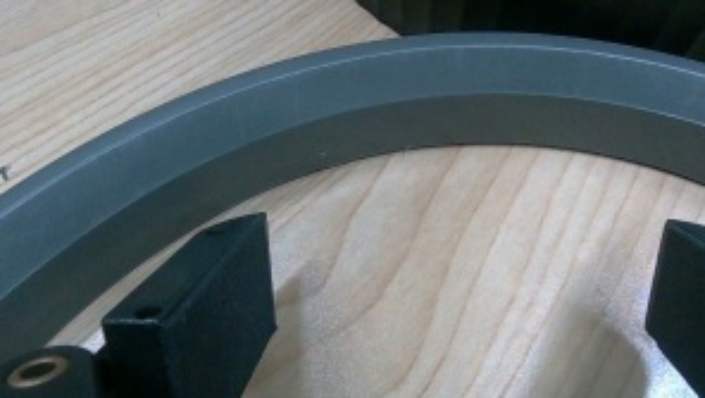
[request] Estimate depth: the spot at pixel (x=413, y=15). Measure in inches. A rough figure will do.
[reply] around 5 in
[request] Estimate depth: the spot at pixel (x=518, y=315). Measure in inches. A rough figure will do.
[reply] around 4 in
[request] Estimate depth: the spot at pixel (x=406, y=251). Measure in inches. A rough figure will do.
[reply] around 4 in
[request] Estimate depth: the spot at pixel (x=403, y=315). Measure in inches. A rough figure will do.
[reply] around 4 in
